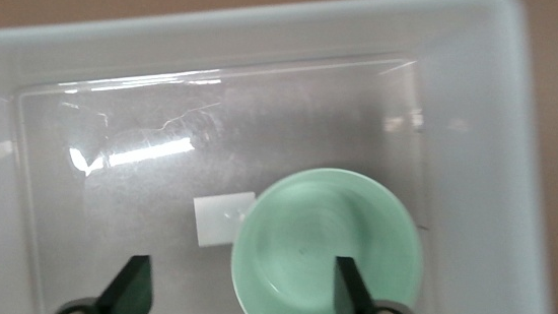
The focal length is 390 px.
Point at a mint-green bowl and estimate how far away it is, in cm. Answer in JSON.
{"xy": [321, 214], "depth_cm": 29.4}
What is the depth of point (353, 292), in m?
0.128
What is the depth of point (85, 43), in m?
0.206
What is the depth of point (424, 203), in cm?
29.8
